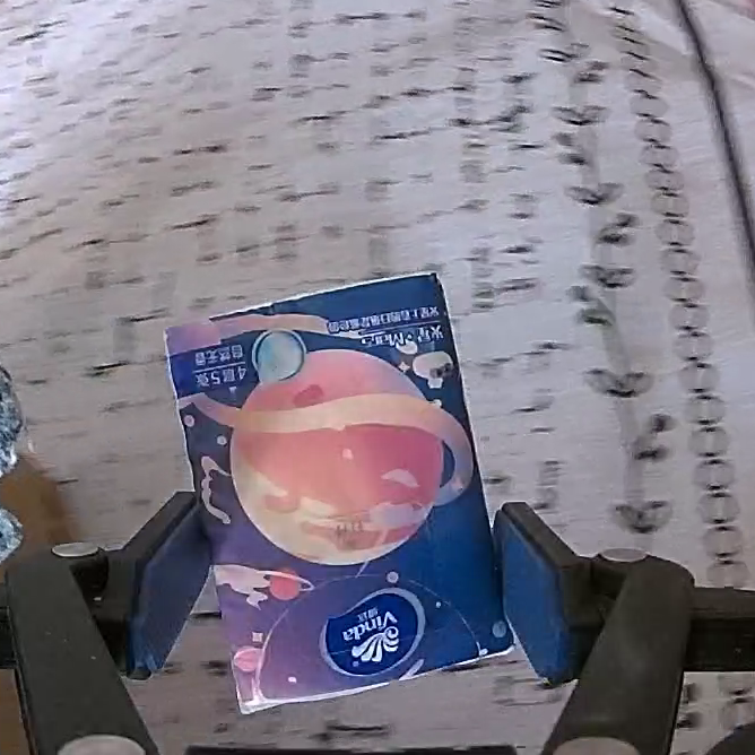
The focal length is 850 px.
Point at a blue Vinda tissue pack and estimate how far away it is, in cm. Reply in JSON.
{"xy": [323, 410], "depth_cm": 13.4}
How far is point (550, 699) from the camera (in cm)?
24.2
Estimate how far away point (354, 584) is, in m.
0.127
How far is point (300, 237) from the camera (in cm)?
35.8
